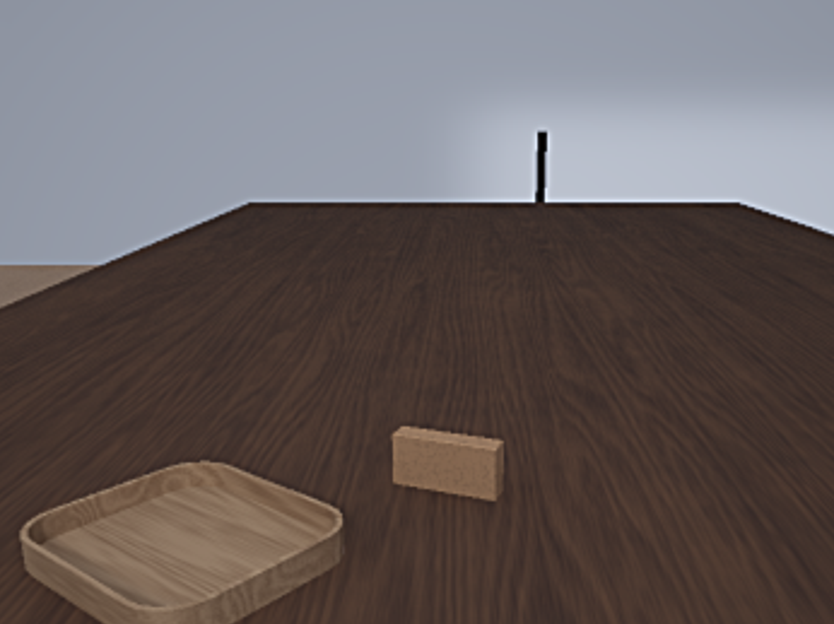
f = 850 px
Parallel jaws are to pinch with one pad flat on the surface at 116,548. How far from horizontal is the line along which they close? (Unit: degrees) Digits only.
90
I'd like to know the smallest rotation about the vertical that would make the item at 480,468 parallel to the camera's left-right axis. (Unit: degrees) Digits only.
24
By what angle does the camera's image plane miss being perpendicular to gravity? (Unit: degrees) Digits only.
77
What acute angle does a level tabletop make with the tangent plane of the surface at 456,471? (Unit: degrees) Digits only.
90
